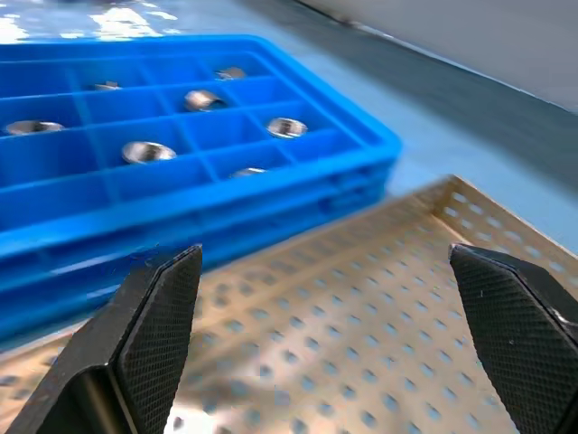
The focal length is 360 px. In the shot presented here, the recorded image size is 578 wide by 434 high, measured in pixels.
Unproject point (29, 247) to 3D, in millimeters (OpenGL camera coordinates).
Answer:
(-98, -12, -134)

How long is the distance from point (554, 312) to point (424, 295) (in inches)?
6.55

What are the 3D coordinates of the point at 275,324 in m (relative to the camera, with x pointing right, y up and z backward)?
(-0.005, -0.058, -0.191)

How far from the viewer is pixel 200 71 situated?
339 mm

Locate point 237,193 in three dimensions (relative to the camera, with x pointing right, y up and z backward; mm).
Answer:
(-24, 12, -176)

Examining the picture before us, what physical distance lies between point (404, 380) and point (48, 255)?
0.177 metres

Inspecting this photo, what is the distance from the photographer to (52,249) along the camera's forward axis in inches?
5.75

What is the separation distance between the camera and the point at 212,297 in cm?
19.4

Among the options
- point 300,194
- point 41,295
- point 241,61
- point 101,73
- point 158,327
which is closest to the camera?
point 158,327

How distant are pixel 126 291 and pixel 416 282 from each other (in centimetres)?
20.0

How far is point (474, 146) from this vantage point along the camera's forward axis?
1.239 ft

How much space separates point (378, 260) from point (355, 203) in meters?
0.042

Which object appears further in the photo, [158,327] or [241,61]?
[241,61]

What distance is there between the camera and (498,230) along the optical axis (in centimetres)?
24.4

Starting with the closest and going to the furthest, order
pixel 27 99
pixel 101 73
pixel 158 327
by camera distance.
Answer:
1. pixel 158 327
2. pixel 27 99
3. pixel 101 73

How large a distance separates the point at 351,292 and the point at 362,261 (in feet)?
0.089

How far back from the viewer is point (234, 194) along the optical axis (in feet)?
0.573

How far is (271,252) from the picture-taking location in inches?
8.40

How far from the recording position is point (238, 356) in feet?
0.575

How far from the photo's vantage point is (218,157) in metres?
0.233

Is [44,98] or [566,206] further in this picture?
[566,206]

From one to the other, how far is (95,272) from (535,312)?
0.165 m
